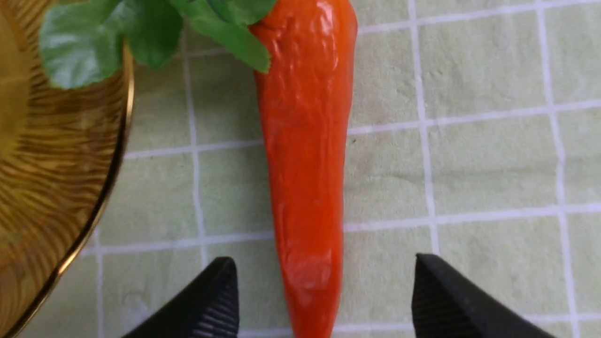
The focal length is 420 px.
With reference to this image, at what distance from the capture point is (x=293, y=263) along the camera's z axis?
0.153m

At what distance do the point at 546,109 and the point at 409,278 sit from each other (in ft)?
0.276

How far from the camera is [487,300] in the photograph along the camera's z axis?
88mm

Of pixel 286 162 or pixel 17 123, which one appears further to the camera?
pixel 17 123

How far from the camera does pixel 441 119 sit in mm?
169

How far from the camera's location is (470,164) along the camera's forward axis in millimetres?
167

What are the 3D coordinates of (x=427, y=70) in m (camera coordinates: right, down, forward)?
(0.047, -0.042, 0.170)

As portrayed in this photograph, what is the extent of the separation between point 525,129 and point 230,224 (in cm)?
12.3

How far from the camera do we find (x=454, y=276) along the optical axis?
0.099 metres

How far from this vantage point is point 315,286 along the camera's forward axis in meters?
0.152

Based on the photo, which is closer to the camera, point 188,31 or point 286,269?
point 286,269

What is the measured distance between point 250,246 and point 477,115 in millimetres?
105

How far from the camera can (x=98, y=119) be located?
0.174m

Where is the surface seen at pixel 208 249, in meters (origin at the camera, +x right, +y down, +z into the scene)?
(-0.042, 0.031, 0.179)

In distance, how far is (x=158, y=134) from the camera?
0.181 m

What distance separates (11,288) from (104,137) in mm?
70

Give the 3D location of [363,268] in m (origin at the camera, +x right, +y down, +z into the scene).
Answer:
(0.022, 0.037, 0.172)

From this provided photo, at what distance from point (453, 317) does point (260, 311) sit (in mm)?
105

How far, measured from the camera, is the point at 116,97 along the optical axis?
0.164m

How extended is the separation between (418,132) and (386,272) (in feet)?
0.188
